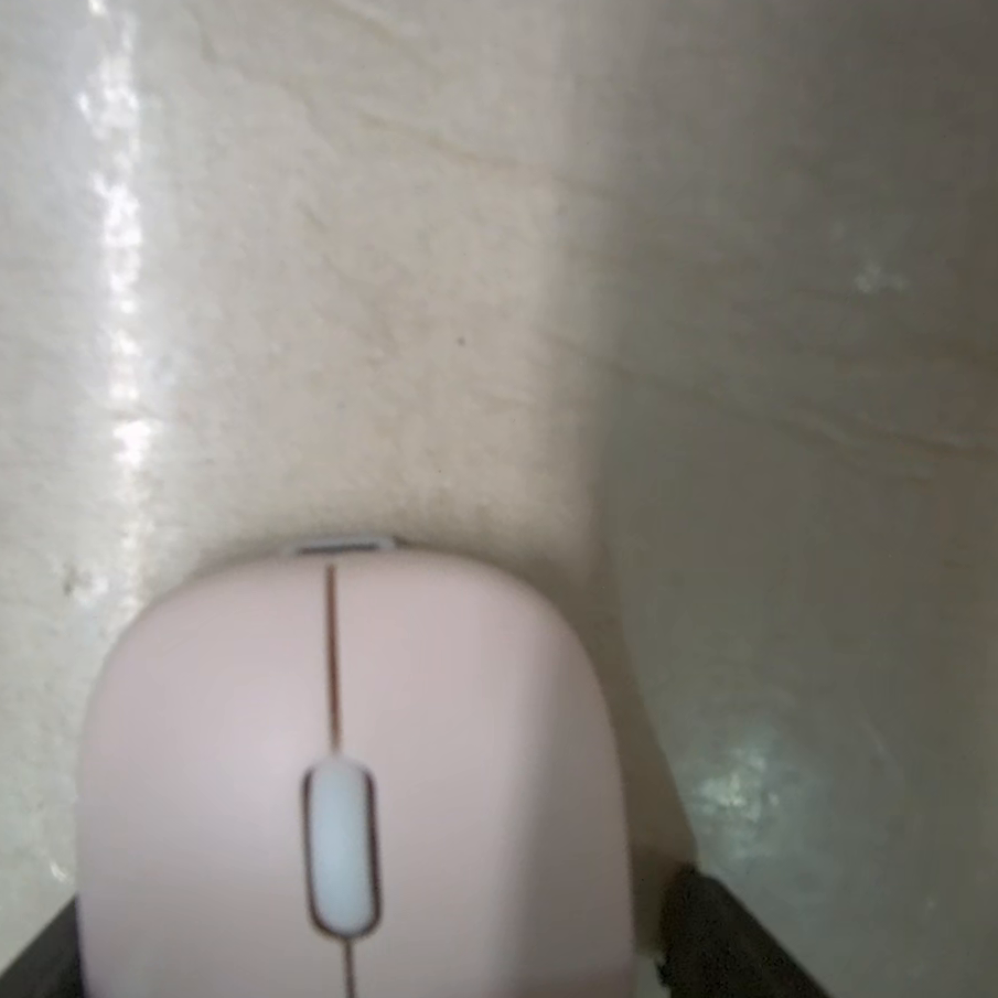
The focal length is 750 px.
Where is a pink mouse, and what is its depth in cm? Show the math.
Pixel: (349, 731)
Edge pixels: (77, 865), (629, 865)
Size in pixels = 629 - 77 = 552 px
True size ≈ 5.5 cm
Distance from the camera = focal length × true size / size in pixels = 750 × 5.5 / 552 = 7.5 cm
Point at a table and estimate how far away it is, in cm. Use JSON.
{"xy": [152, 206], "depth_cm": 7.7}
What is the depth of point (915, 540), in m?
0.086
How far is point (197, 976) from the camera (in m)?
0.070
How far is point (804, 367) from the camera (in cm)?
8.1
